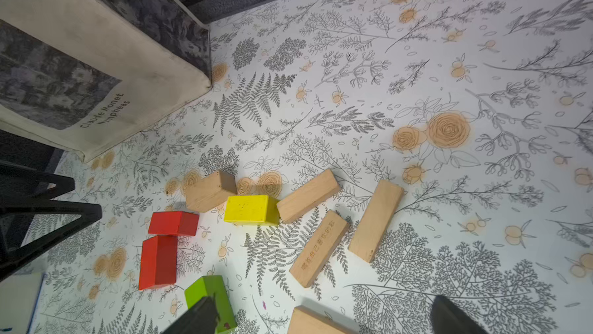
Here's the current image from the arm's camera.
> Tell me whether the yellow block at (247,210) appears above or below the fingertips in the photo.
above
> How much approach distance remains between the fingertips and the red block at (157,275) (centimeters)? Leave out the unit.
14.0
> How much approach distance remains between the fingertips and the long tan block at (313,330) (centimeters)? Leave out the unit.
6.6
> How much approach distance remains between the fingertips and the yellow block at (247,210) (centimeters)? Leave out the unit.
15.4
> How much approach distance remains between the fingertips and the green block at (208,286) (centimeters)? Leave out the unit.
11.3
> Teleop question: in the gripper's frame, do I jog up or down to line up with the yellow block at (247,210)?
down
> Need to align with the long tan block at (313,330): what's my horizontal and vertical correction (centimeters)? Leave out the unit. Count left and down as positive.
0.7, 12.2
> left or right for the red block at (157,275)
left
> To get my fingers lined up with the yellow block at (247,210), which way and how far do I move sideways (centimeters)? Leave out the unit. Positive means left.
8.6
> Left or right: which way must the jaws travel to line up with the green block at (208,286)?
left
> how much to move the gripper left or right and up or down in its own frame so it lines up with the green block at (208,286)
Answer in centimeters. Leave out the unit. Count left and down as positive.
13.0, 12.6
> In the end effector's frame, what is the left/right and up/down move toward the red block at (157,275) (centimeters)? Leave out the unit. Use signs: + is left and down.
21.1, 14.0
